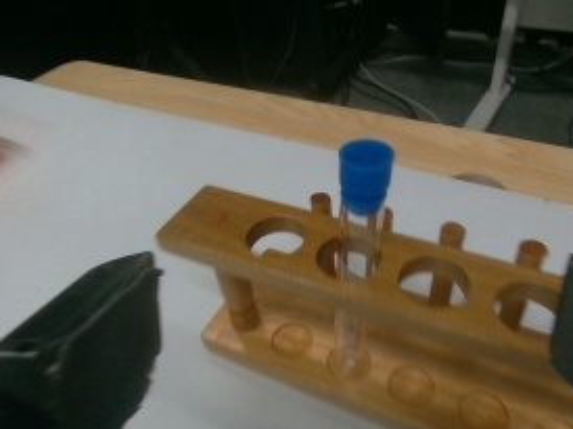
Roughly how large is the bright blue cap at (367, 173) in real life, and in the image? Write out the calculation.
Actual span ≈ 2.2 cm
Endpoints: (367, 139), (367, 214)
Span in pixels = 214 - 139 = 75 px
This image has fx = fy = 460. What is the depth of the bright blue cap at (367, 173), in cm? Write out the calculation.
Distance = focal length × actual span / span in pixels = 460 × 2.2 / 75 = 13.5 cm
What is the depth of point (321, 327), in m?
0.223
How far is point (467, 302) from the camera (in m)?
0.140
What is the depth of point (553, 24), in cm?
138.7
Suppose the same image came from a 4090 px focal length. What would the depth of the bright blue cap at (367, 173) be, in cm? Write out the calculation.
Distance = focal length × actual span / span in pixels = 4090 × 2.2 / 75 = 120.0 cm
